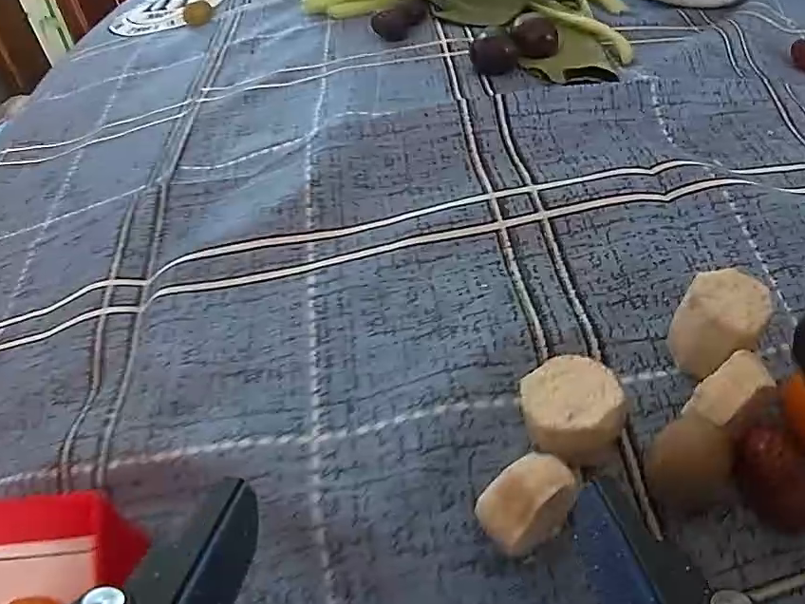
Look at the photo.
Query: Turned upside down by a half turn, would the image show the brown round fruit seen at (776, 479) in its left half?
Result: yes
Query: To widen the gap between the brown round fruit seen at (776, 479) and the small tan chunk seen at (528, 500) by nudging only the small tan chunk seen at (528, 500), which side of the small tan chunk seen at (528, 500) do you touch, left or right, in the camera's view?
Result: right
